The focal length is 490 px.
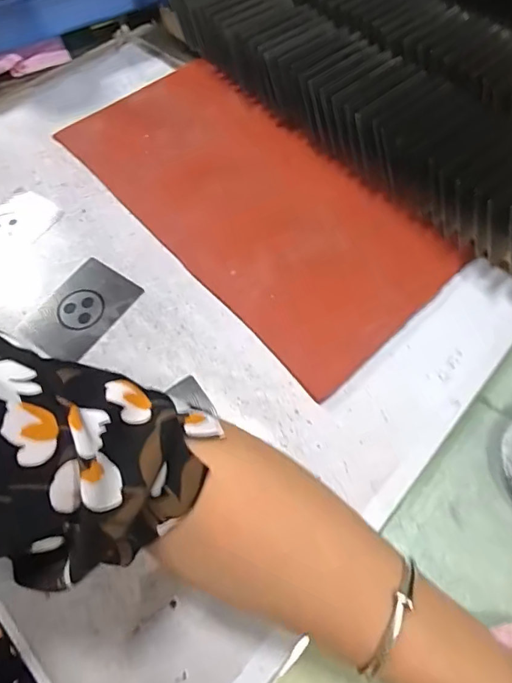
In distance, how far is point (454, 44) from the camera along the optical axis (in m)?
0.425

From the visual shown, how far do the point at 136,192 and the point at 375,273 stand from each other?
24.2cm

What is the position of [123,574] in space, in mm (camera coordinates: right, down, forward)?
(-81, 136, 312)

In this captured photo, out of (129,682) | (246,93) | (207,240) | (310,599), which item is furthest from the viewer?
(246,93)

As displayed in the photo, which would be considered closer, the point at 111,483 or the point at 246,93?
the point at 111,483

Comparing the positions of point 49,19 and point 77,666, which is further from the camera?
point 49,19

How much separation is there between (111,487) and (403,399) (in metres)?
0.233

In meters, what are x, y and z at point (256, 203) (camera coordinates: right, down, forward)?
(0.000, -0.134, 0.448)

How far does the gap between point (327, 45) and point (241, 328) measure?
275mm

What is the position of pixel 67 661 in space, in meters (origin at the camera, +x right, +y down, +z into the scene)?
(-0.105, 0.172, 0.292)

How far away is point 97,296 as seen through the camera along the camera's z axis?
1.306 feet

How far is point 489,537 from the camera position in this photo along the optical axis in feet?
1.104

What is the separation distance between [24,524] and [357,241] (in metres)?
0.334

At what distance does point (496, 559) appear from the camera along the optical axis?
331 mm

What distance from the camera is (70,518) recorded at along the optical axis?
204 mm

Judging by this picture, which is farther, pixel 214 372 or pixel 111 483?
pixel 214 372

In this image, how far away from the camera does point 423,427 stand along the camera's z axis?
0.360 metres

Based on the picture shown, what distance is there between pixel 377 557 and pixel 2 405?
184mm

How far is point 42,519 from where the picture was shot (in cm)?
19.8

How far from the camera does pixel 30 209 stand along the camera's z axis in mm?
446

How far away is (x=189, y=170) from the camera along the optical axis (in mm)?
457

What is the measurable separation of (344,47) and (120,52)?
0.303 meters

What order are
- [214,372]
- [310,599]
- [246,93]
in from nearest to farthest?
[310,599]
[214,372]
[246,93]
